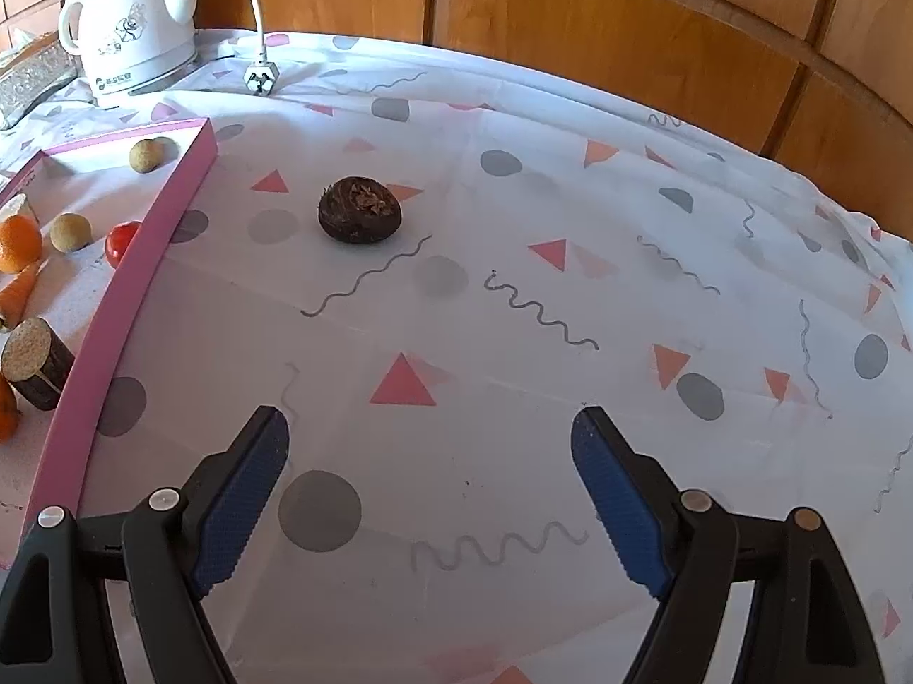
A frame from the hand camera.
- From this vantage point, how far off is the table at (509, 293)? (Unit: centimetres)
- around 22.5 centimetres
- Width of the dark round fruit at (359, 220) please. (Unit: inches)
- around 1.8 inches
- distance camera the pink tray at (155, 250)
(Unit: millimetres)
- around 203 millimetres
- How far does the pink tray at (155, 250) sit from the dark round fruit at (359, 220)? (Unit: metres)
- around 0.115 metres
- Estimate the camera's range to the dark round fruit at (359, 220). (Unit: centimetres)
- around 22.3 centimetres
